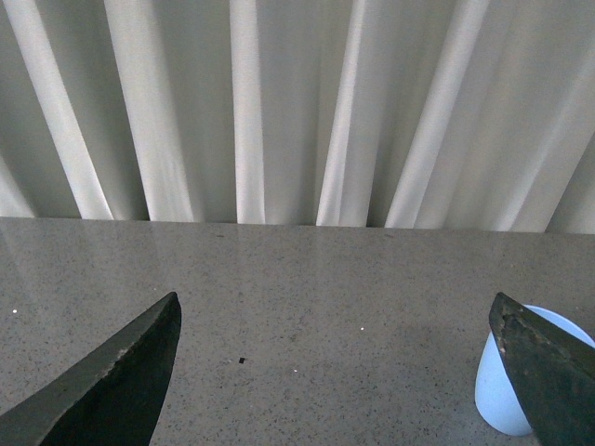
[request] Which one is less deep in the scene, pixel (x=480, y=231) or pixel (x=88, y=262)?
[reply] pixel (x=88, y=262)
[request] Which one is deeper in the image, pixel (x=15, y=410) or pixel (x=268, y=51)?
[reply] pixel (x=268, y=51)
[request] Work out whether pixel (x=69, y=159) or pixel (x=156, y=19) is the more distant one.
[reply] pixel (x=69, y=159)
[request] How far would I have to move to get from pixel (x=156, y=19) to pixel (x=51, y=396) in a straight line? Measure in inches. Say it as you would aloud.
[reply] twenty inches
